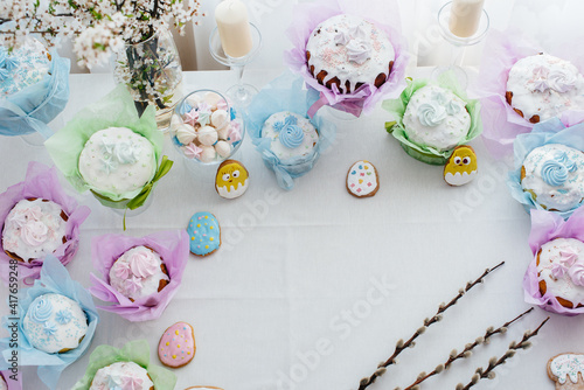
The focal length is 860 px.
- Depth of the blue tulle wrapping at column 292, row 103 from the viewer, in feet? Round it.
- ~4 feet
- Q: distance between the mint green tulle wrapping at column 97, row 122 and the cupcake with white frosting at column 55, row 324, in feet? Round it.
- ~1 foot
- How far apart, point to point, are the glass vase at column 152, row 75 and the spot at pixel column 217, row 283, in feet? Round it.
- ~1 foot
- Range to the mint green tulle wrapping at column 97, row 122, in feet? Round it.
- ~4 feet
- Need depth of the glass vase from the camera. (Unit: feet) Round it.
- ~4 feet
